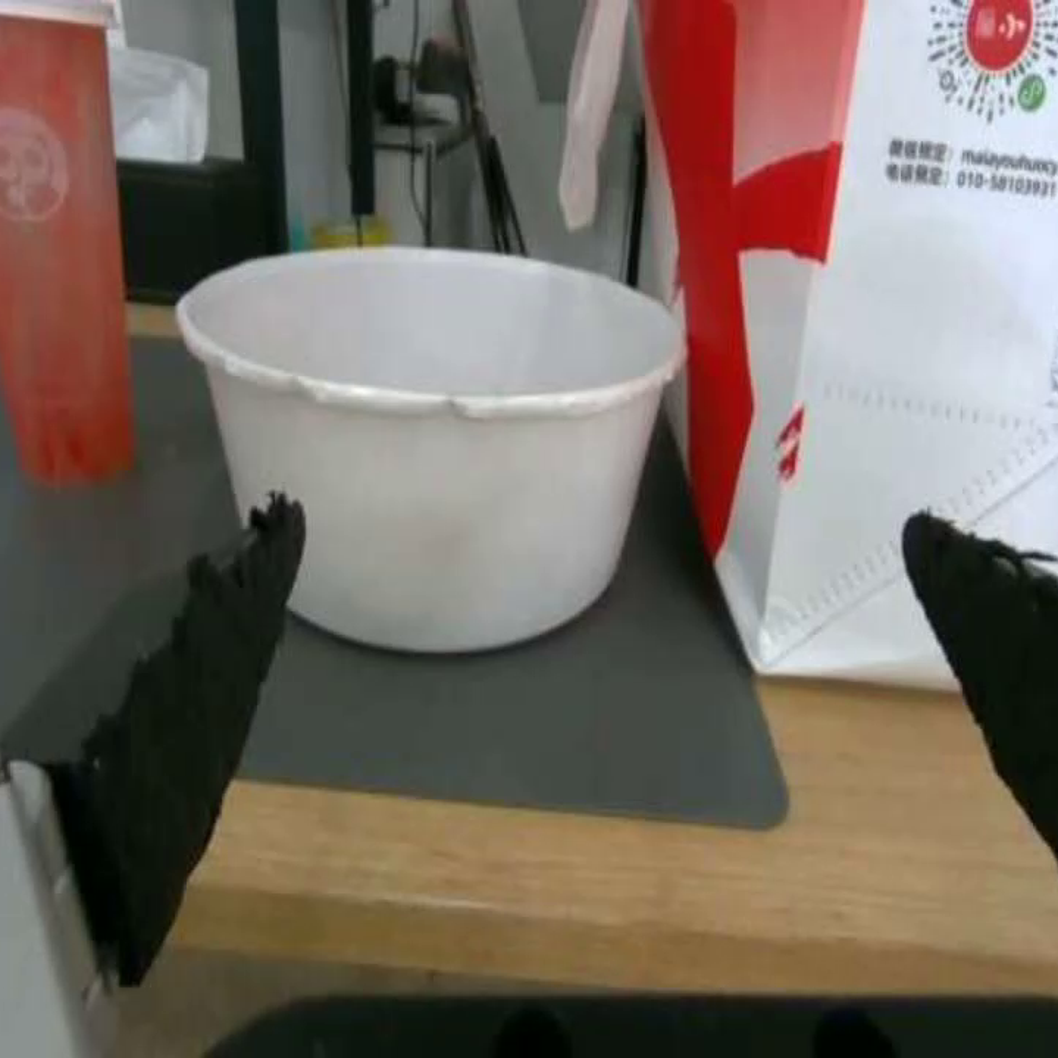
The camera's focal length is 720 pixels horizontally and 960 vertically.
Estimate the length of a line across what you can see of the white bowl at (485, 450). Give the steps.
True span ≈ 17.6 cm
Edges: (224, 450), (648, 450)
Span in pixels = 648 - 224 = 424 px
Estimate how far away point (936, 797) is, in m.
0.27
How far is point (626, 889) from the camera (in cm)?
22.2
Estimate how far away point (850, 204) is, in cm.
24.1
